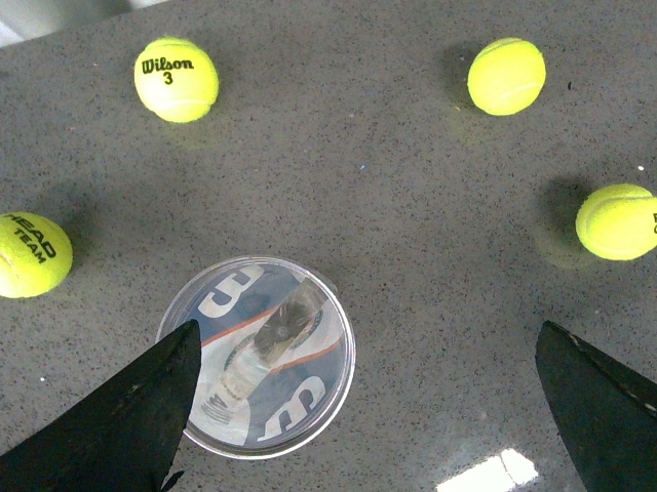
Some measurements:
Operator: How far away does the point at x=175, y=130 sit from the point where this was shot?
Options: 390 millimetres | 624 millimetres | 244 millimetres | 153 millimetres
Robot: 390 millimetres
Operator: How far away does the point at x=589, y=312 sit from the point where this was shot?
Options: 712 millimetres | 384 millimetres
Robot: 384 millimetres
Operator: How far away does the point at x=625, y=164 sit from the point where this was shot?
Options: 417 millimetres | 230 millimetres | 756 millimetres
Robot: 417 millimetres
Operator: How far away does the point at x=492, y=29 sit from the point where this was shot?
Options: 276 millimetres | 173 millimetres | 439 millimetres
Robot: 439 millimetres
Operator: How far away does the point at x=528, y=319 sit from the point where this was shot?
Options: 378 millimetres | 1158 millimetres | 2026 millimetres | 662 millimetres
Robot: 378 millimetres
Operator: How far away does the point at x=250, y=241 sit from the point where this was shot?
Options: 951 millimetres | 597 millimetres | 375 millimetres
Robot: 375 millimetres
